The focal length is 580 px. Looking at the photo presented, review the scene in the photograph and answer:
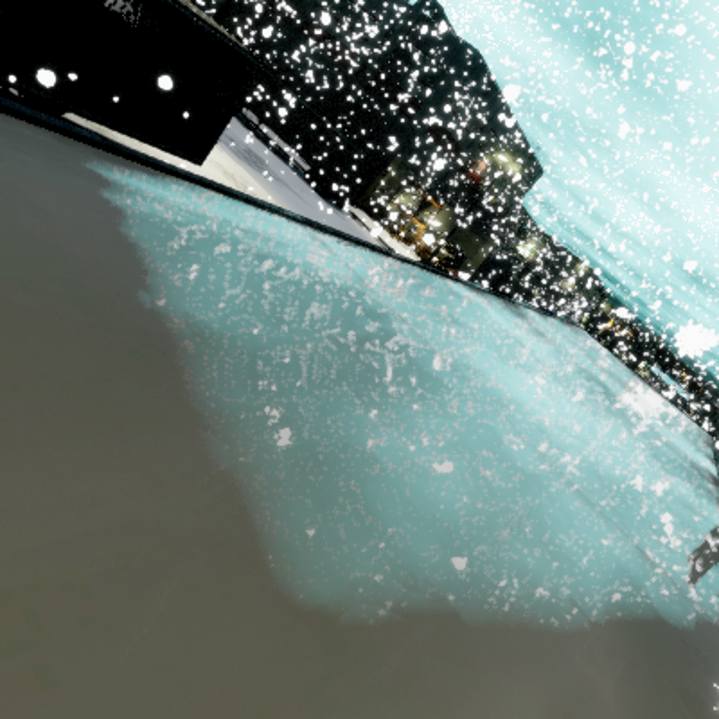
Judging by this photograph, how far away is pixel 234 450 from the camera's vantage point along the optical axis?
3.71 ft

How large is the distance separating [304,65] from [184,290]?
53.9m

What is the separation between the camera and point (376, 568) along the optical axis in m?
1.09

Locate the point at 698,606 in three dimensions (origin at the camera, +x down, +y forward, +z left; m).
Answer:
(0.88, 1.96, -1.21)

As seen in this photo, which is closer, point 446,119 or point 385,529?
point 385,529

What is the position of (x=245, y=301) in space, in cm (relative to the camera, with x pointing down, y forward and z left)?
(-17, 172, 32)

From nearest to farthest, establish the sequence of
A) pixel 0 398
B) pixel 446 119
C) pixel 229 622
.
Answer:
1. pixel 229 622
2. pixel 0 398
3. pixel 446 119

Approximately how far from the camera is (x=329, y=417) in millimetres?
1454

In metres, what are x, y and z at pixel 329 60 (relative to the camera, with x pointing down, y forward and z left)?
(-25.22, 47.81, 2.30)

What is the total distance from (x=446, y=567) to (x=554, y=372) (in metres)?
3.09

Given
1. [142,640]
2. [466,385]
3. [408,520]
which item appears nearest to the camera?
[142,640]

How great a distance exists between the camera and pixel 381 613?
1006mm

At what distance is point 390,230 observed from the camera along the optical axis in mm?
48056

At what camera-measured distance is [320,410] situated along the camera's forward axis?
1456 millimetres

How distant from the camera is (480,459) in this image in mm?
1834

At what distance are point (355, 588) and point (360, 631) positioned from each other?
8cm

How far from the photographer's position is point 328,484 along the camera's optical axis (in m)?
1.22

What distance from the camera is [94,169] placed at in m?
1.82

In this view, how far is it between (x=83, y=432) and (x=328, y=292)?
4.59 ft

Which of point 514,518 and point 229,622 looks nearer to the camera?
point 229,622

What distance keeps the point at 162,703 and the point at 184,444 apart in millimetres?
441

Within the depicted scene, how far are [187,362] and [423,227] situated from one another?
50.8 m

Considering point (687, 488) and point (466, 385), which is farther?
point (687, 488)
